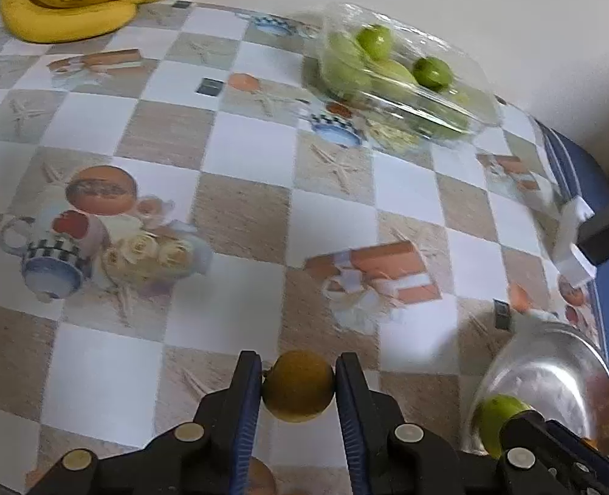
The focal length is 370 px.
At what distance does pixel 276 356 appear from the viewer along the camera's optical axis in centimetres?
21.2

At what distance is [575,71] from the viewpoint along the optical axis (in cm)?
39.3

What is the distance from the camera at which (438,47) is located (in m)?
0.370

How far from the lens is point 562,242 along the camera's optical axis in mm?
336

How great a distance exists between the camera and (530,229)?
0.341 metres

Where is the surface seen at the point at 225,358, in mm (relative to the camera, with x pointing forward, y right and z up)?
(203, -45, -63)

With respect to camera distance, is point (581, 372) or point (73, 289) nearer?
point (73, 289)

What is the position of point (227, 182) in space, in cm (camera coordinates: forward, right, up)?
(25.5, -5.4, 4.6)

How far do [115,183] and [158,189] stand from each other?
3.1 cm

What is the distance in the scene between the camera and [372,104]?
0.322m

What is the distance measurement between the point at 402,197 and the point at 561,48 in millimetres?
370

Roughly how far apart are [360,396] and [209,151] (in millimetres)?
220

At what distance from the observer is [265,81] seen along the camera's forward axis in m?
0.318

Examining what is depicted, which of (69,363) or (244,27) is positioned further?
(244,27)

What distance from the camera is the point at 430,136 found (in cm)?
34.2

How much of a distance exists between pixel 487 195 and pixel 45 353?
0.388m

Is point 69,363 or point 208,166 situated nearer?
point 69,363
